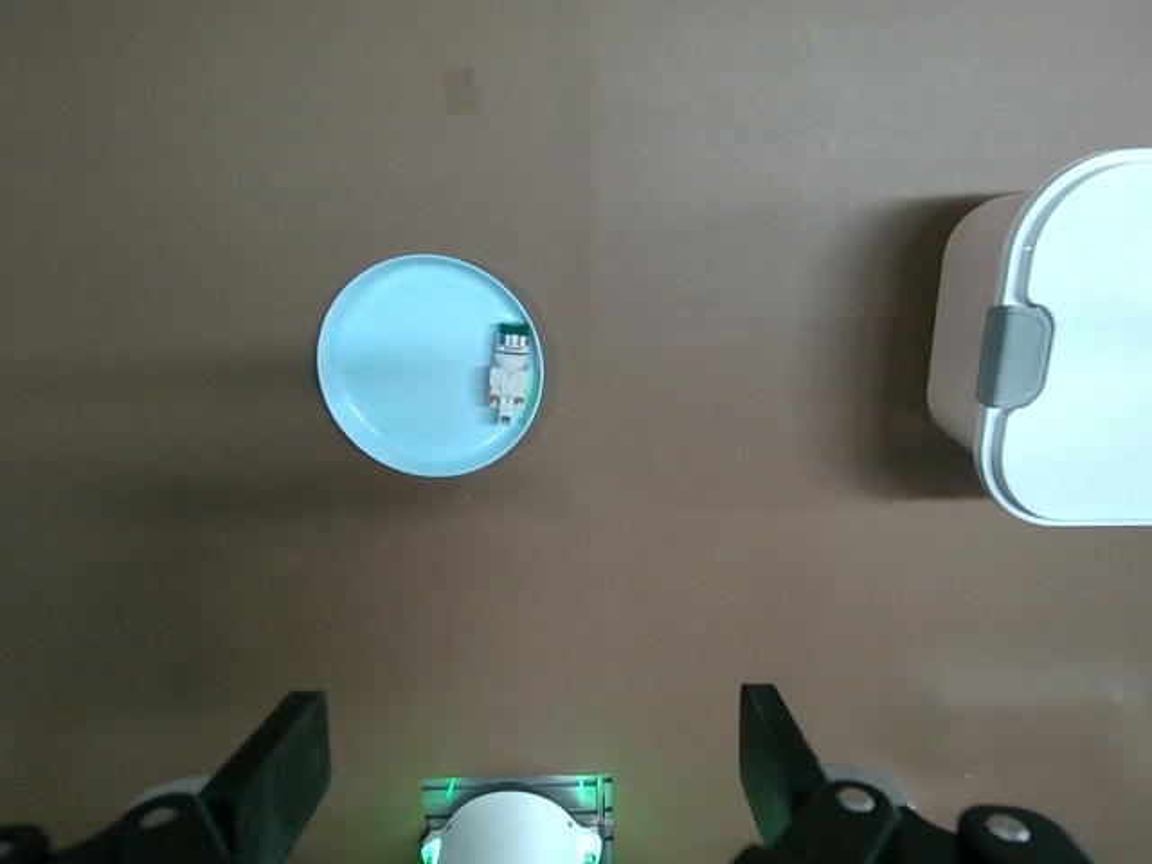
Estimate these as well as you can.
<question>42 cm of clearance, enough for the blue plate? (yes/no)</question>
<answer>Yes.</answer>
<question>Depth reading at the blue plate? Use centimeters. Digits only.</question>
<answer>57.5</answer>
